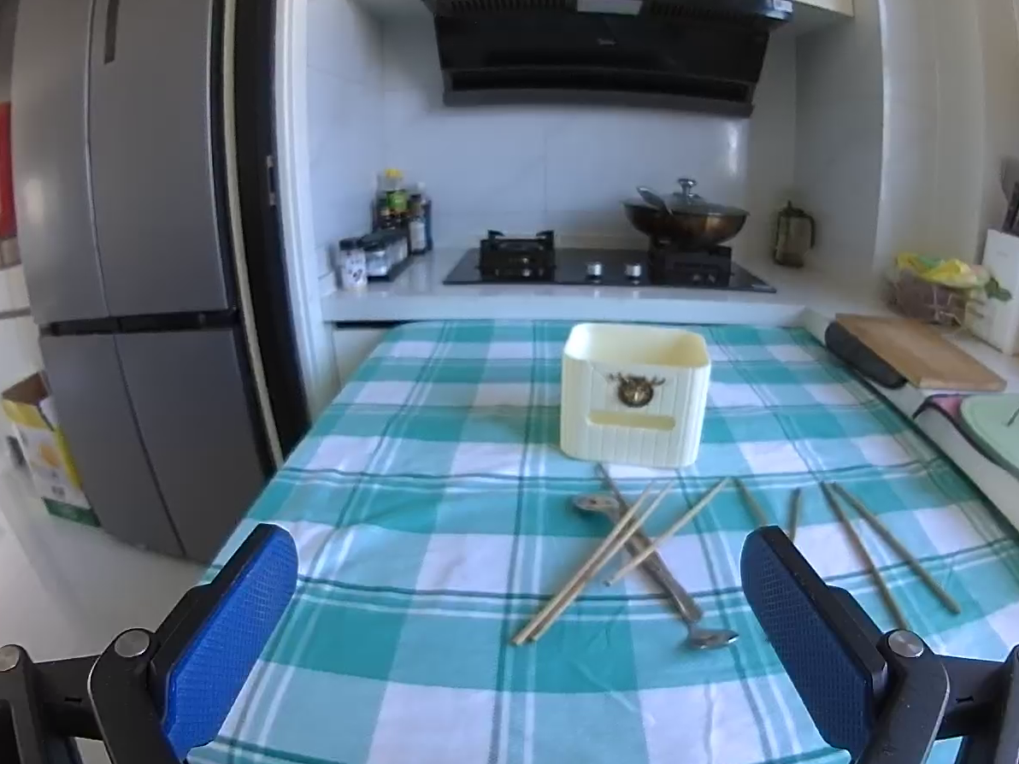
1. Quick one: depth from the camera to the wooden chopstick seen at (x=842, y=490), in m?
around 0.512 m
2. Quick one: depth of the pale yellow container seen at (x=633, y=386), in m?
around 0.546 m
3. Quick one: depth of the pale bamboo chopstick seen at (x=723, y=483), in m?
around 0.545 m
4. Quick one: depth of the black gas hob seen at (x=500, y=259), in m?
around 1.234 m
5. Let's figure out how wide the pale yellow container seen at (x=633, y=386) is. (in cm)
around 15.7 cm
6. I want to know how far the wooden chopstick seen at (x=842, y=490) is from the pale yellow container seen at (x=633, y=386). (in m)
around 0.280 m
